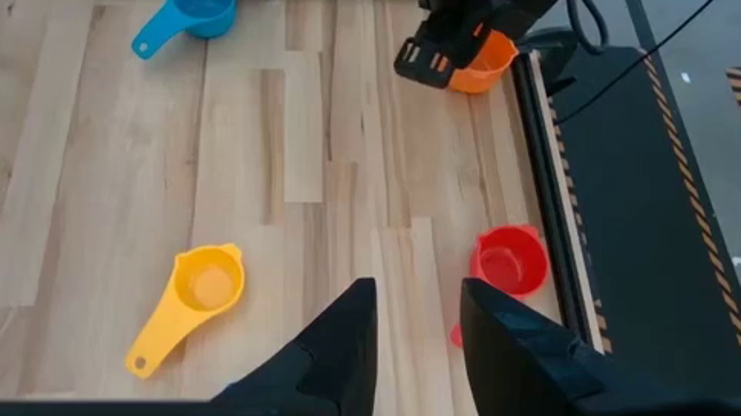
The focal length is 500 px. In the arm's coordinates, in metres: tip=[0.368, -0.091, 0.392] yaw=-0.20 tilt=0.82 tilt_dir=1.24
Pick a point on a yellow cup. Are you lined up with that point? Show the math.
Yellow cup: at (205, 285)
Spot straight below the gripper: (329, 414)
Error right in the image ~ -0.125 m
Error up in the image ~ 0.114 m
Image right, in the arm's axes = (cos(yaw), sin(yaw)) = (cos(-0.20), sin(-0.20)) = (0.980, -0.199)
Image up, in the arm's axes = (-sin(yaw), cos(yaw)) = (0.199, 0.980)
Move = error right * image right + error up * image up = -0.125 * (0.980, -0.199) + 0.114 * (0.199, 0.980) = (-0.100, 0.137) m
Goal = tip + move = (0.368, -0.091) + (-0.100, 0.137) = (0.268, 0.046) m
Length of the move = sqrt((-0.100)**2 + 0.137**2) = 0.170 m
Lined up (within 0.02 m)? 0.170 >= 0.02, so no
